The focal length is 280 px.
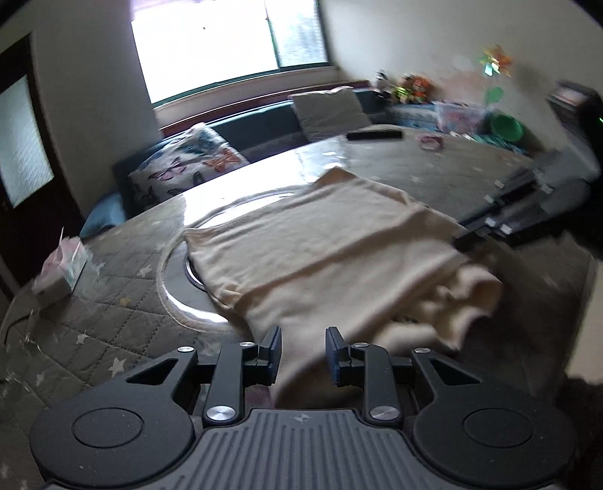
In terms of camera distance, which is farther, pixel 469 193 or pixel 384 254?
pixel 469 193

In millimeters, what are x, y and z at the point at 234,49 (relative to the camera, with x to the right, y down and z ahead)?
(-695, -2124, 2103)

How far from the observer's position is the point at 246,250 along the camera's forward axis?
1.095ft

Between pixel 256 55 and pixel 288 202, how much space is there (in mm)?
2773

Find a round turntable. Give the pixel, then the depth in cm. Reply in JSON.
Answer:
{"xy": [177, 279], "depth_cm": 31.7}

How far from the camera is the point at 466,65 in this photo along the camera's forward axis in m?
1.43

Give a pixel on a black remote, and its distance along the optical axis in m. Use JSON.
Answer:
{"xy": [373, 135], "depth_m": 0.673}

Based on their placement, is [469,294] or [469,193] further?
[469,193]

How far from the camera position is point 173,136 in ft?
5.40

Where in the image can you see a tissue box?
(62,270)

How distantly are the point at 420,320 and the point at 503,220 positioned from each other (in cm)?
11.0

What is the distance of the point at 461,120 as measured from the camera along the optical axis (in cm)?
153.4

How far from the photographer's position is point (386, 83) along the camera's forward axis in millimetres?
2145

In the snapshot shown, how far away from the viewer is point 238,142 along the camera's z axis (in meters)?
1.78

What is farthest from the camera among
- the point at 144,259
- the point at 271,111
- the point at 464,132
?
the point at 271,111

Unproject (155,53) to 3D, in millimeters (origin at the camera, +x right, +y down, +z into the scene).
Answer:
(-1374, -1942, 1738)

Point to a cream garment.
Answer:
(320, 245)

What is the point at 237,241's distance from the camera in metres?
0.35

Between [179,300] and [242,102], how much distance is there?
2.32 m

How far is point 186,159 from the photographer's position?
1.44 metres

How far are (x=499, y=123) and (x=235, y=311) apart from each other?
2093 mm
